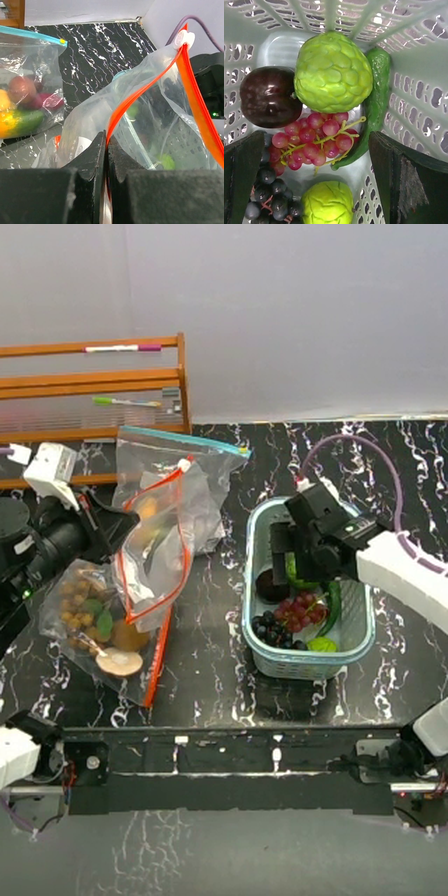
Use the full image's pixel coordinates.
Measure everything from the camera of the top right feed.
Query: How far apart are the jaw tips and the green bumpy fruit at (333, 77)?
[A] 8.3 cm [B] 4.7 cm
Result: B
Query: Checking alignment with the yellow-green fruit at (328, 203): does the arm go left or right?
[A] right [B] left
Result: A
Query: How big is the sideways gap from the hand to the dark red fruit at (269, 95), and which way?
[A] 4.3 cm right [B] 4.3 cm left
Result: B
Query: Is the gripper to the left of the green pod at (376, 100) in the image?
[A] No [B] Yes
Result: B
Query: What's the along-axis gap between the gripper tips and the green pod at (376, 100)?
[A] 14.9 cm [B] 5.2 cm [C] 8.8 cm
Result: B
